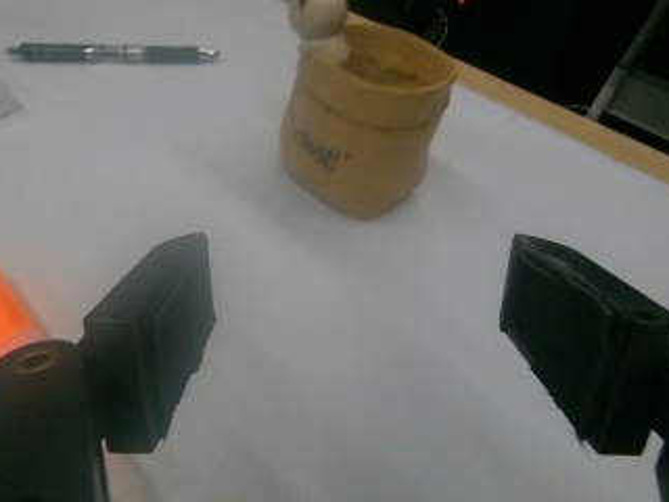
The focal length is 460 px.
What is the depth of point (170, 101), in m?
0.311
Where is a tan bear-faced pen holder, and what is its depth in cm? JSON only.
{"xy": [368, 101], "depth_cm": 20.4}
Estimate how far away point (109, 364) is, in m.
0.067
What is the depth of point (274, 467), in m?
0.155
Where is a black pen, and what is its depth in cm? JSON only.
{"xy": [36, 53], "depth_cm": 32.3}
